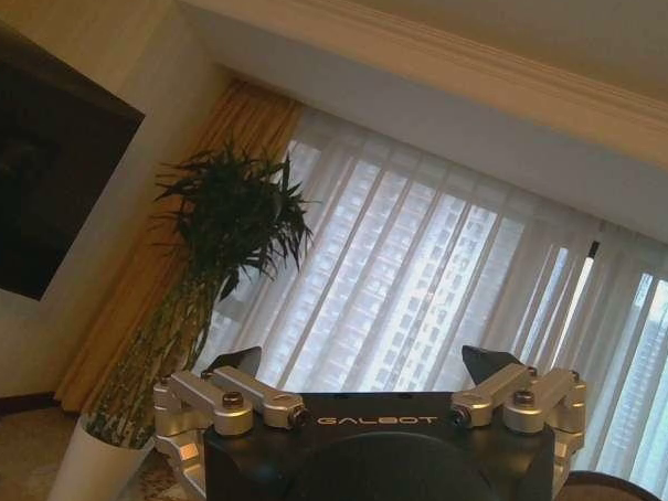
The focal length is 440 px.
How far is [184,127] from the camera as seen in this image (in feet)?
8.363

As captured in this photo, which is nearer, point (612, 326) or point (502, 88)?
point (502, 88)

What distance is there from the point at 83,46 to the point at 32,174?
778 mm

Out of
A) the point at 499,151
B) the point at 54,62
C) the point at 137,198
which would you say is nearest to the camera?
the point at 54,62

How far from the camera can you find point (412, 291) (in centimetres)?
251.3

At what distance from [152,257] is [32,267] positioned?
0.809 meters

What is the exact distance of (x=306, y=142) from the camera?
2.809m

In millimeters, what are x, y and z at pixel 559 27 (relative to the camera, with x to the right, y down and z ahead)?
(799, -794, 1527)

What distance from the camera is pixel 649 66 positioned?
151.5 cm

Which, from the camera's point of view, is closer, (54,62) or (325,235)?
(54,62)

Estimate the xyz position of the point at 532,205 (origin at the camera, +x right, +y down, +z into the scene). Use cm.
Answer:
(117.5, -26.5, 255.2)

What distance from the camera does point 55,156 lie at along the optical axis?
5.662 feet

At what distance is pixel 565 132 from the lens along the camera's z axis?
170.5 centimetres

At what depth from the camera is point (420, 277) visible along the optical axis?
252.7 centimetres

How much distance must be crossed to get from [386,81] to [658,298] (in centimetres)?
194.2

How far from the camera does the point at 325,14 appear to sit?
6.353 feet

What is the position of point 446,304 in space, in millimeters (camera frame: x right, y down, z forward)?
(643, 306, 2480)

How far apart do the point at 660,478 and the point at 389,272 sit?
1751mm

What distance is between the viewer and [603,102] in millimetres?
1683

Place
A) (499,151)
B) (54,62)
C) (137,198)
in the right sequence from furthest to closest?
(137,198) > (499,151) > (54,62)

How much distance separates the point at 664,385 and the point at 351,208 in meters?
1.975

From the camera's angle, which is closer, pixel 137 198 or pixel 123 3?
pixel 123 3

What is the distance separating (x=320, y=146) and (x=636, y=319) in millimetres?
2105
